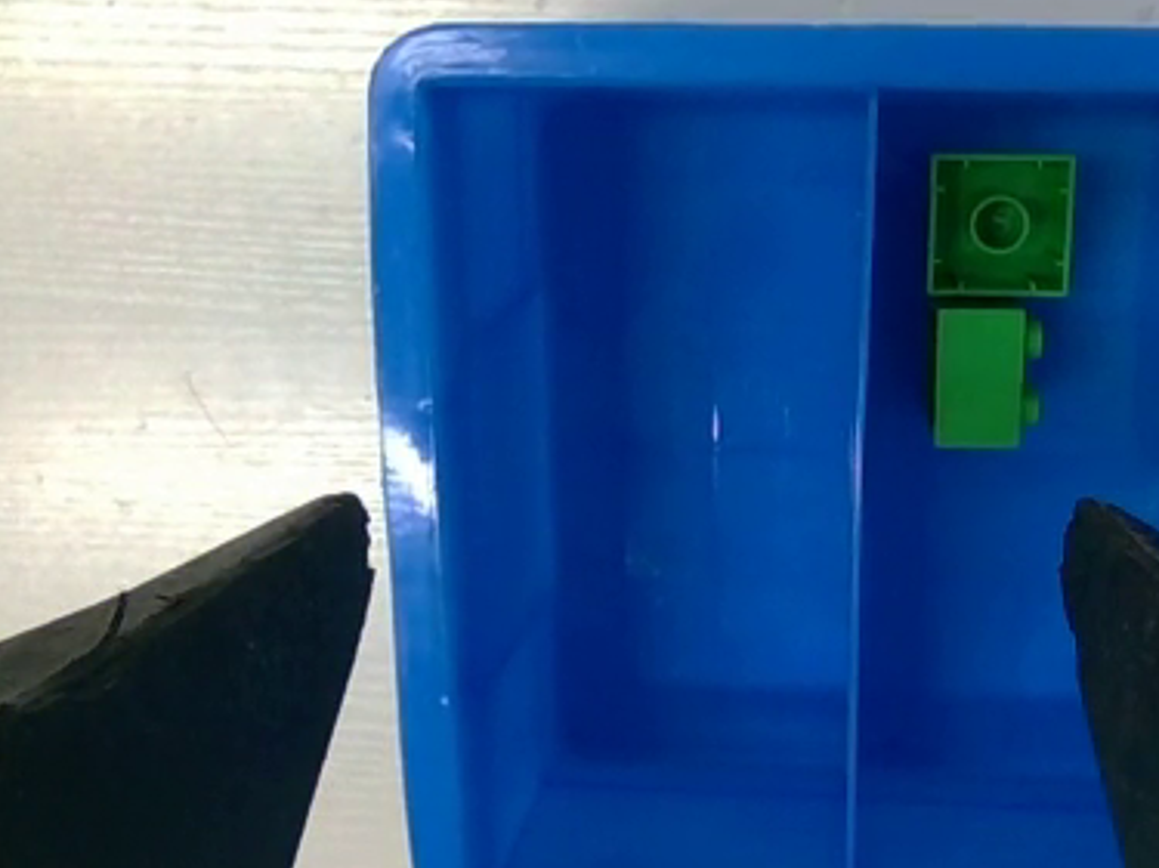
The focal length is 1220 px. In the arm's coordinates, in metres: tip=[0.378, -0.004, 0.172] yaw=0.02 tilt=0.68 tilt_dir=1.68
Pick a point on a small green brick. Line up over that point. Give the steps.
Small green brick: at (999, 211)
Spot straight below the gripper: (786, 323)
Offset right in the picture ≈ 0.049 m
Offset up in the picture ≈ 0.030 m
Picture right, in the arm's axes = (cos(yaw), sin(yaw)) = (cos(0.02), sin(0.02)) = (1.000, 0.020)
Picture up, in the arm's axes = (-sin(yaw), cos(yaw)) = (-0.020, 1.000)
Move = offset right · picture right + offset up · picture up = 0.049 · (1.000, 0.020) + 0.030 · (-0.020, 1.000) = (0.048, 0.031) m
New position = tip + move = (0.378, -0.004) + (0.048, 0.031) = (0.426, 0.027) m
Length of the move = √(0.048² + 0.031²) = 0.057 m
Lined up before the move (within 0.02 m)? 0.057 ≥ 0.02, so no
